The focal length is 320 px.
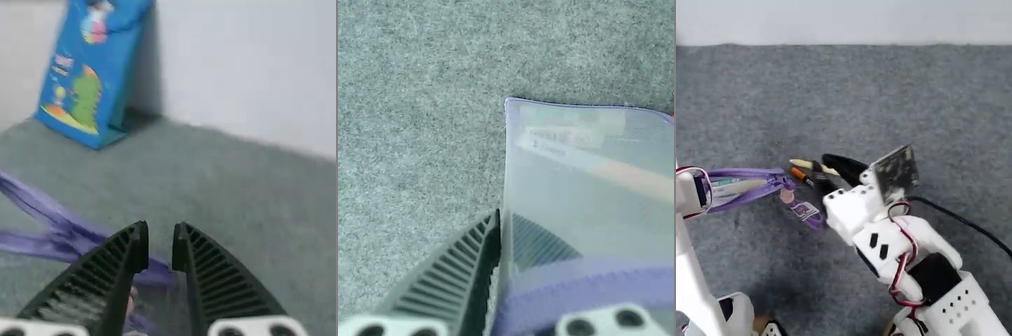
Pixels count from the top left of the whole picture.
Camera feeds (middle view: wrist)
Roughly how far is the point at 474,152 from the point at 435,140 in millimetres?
34

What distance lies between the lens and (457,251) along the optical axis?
0.350 feet

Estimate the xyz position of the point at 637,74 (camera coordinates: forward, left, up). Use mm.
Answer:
(260, -110, 79)

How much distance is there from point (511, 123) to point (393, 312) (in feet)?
0.59

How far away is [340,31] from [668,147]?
11.13 inches

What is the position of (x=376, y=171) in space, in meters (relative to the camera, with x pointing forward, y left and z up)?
(0.275, 0.108, -0.003)

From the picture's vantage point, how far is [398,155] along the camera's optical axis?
274 mm

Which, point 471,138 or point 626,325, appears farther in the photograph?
point 471,138

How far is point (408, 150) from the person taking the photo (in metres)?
0.27

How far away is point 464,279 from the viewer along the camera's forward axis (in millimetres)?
93

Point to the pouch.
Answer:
(605,196)

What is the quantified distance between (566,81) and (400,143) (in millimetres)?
149

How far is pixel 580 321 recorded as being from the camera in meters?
0.07

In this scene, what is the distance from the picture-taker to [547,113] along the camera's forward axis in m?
0.25

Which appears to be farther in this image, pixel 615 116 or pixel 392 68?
pixel 392 68

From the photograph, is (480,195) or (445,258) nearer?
(445,258)

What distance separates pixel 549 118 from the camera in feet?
0.79

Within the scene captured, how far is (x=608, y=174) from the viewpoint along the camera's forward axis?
0.20 metres
